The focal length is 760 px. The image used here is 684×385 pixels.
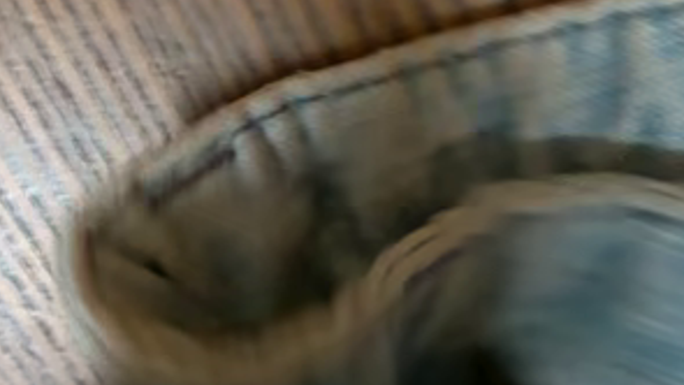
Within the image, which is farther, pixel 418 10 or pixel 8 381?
pixel 8 381

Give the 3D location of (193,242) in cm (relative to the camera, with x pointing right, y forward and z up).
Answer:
(-1.9, 9.6, -0.6)

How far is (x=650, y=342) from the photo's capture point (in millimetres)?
98

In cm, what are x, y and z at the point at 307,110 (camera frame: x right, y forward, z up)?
(-0.4, 8.9, 1.0)

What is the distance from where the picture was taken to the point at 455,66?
0.284ft

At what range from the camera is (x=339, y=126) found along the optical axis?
8.9 centimetres

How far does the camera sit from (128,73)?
9.2 centimetres

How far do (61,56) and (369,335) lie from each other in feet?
0.165

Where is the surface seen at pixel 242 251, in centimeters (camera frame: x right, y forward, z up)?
(-1.2, 9.6, -0.7)

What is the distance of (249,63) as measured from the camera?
3.53 inches

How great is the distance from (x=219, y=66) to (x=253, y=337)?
3.3 centimetres

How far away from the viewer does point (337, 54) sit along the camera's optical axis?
0.291 ft

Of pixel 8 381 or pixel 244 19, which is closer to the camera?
pixel 244 19

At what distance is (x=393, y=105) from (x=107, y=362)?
54 millimetres

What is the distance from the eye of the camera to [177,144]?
0.093 meters

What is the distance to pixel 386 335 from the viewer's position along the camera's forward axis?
0.300 feet

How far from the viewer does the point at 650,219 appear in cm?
9.1

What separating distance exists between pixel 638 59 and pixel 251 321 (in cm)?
5.6

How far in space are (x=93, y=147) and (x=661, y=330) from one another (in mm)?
75

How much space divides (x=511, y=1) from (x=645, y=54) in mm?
16

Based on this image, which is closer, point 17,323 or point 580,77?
point 580,77
